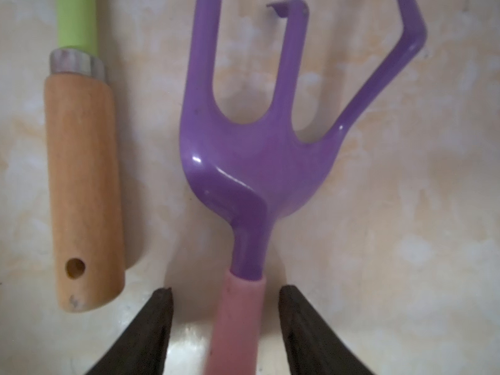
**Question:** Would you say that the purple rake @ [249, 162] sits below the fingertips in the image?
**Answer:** No.

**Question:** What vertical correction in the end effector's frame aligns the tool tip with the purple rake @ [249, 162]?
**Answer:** It's 6.1 centimetres up.

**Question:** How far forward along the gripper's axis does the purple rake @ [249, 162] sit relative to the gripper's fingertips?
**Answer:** Around 0.6 centimetres forward.

